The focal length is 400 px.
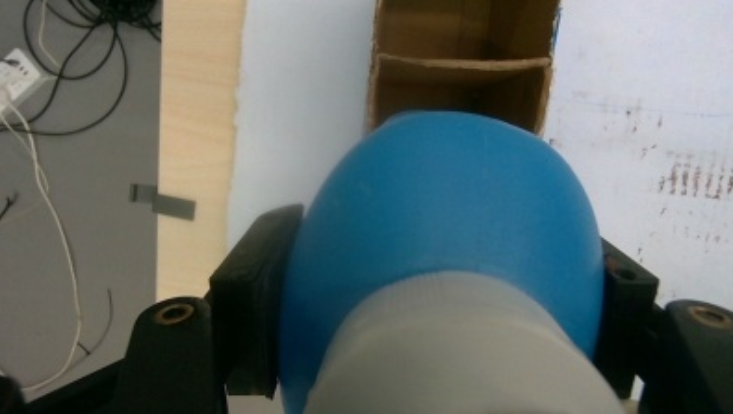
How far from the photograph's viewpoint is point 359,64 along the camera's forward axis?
388 millimetres

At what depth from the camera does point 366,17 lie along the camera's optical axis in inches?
14.96

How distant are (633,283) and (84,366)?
1.601 m

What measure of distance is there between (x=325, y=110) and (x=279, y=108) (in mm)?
46

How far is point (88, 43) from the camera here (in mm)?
1088

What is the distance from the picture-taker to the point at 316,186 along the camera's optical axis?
41.1 centimetres

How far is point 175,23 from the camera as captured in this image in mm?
398

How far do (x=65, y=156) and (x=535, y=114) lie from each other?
1.326m

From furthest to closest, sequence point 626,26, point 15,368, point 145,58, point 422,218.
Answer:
point 15,368 > point 145,58 > point 626,26 > point 422,218

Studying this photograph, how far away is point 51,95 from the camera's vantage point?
1122 millimetres

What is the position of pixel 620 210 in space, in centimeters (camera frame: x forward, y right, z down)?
(39.7, 25.5, 0.4)

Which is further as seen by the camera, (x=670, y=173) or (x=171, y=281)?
(x=171, y=281)

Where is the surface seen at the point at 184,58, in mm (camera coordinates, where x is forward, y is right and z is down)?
(403, -181, -148)

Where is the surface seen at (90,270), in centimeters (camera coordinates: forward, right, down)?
(121.1, -82.8, 18.9)

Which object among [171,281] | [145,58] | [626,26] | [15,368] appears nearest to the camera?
[626,26]

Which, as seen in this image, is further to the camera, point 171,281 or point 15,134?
point 15,134

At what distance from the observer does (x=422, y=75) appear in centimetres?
27.6

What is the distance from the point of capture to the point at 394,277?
68mm

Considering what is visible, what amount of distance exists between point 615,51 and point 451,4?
16.0 centimetres

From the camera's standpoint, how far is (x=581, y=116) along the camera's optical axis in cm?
38.2

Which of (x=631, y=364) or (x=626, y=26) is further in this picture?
(x=626, y=26)

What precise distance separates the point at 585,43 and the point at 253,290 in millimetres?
410

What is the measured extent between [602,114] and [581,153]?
1.60 inches
